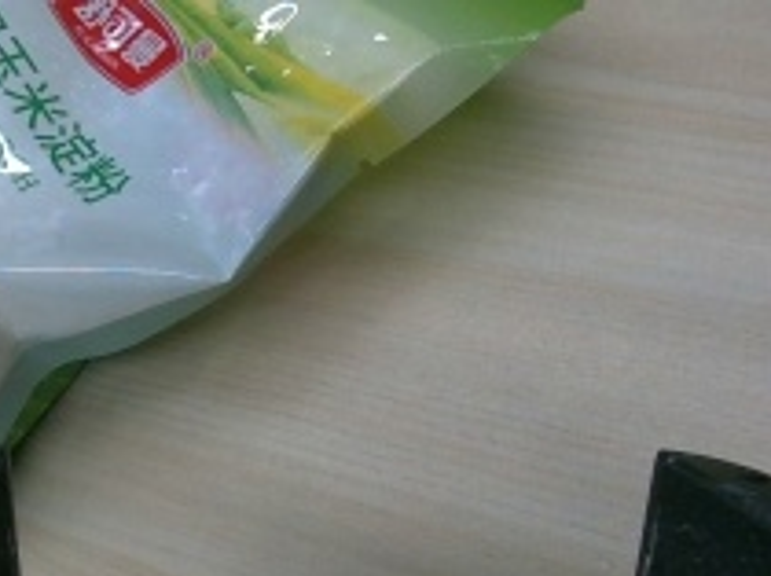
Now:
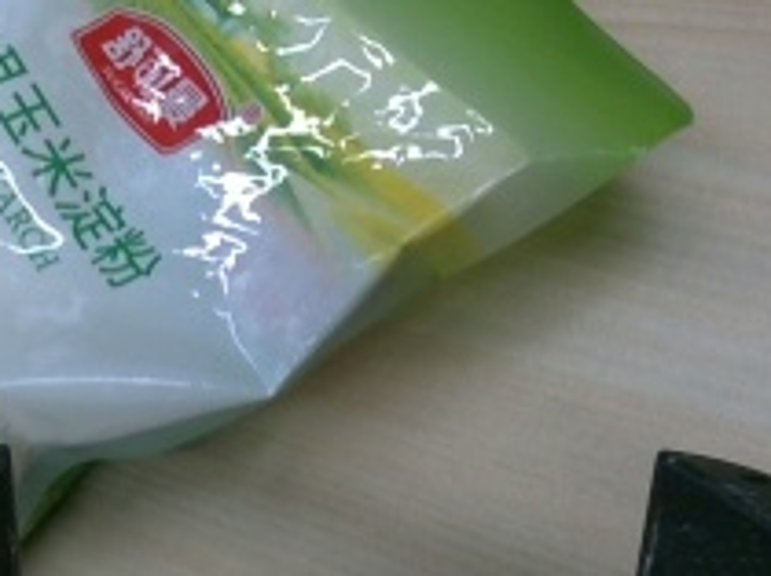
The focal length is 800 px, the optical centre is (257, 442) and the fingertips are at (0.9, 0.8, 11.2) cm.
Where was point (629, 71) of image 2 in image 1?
out of view
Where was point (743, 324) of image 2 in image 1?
[645, 207]
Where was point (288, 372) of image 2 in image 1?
[243, 256]
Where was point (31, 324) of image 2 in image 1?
[15, 231]
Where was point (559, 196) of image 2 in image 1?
[468, 81]
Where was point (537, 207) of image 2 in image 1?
[449, 93]
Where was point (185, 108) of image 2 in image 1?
[147, 53]
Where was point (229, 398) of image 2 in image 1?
[194, 284]
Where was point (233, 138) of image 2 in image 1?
[190, 74]
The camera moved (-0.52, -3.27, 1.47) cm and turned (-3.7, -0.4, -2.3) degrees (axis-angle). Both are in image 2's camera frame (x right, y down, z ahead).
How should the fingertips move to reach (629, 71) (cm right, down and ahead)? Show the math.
Same point in image 1: out of view, so can't triangulate
Depth by eye ≈ 13.0 cm
Right of the camera = (x − centre x) × depth ÷ focal length = (629 − 257) × 13.0 ÷ 800 = 6.0 cm
Down from the camera = (y − centre y) × depth ÷ focal length = (71 − 442) × 13.0 ÷ 800 = -6.0 cm
From the fingertips = (right, down, depth) − fingertips = (6.0, -6.0, 13.0) − (0.9, 0.8, 11.2) = (5.1, -6.8, 1.8) cm
Between the fingers? no
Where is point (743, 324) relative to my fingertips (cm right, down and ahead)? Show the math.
Same point in image 1: (645, 207)
Lens distortion: small
Without the rotation = (645, 207) rotated by (3.7, 0.4, 2.3) degrees = (671, 165)
Parallax in y = 165 − 324 = -159 px
Pixels from centre = 165 − 442 = -277 px
Depth = (focal length × move down − pixels from centre × move ahead) ÷ parallax = (800 × (-3.27) − (-277) × 1.47) ÷ (-159) = (-2616 − (-407.19)) ÷ (-159) = -2208.81 ÷ (-159) = 13.9 cm
Right of the camera = (x − centre x) × depth ÷ focal length = (743 − 257) × 13.9 ÷ 800 = 8.4 cm
Down from the camera = (y − centre y) × depth ÷ focal length = (324 − 442) × 13.9 ÷ 800 = -2.1 cm
From the fingertips = (right, down, depth) − fingertips = (8.4, -2.1, 13.9) − (0.9, 0.8, 11.2) = (7.5, -2.9, 2.7) cm
Between the fingers? no
